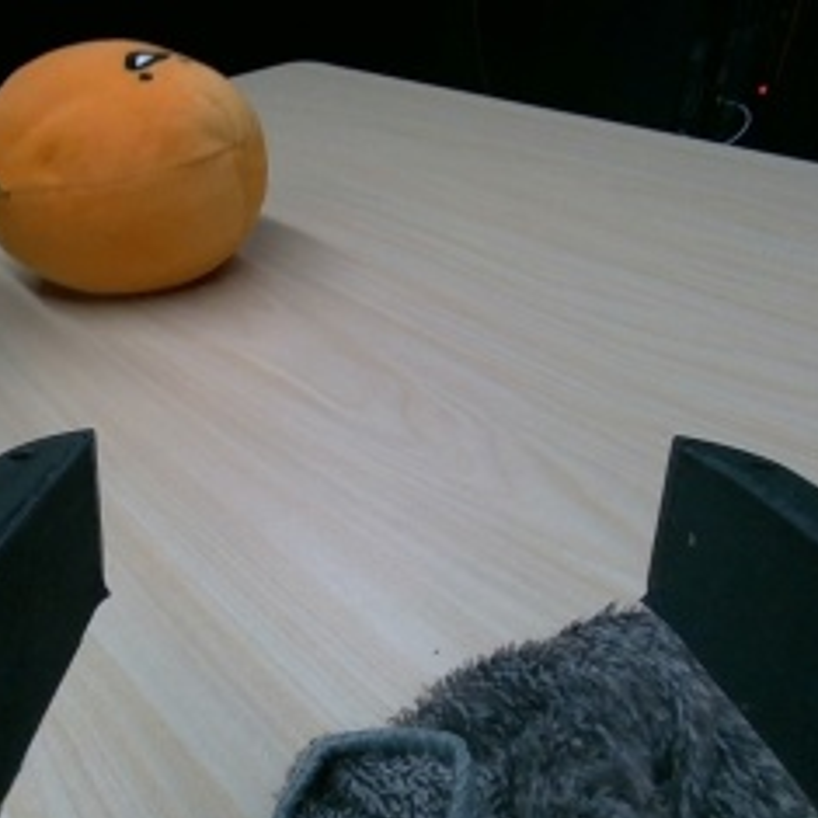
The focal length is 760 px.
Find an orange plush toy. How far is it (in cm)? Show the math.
Pixel: (106, 161)
Endpoints: (21, 70), (218, 267)
Size in pixels = √((218 − 21)² + (267 − 70)²) = 279 px
True size ≈ 12.0 cm
Depth = focal length × true size / size in pixels = 760 × 12.0 / 279 = 32.7 cm
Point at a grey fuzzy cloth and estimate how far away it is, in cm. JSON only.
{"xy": [583, 736], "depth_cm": 14.0}
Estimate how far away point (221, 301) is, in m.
0.364
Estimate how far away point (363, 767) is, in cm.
15.8
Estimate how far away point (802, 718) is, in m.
0.074
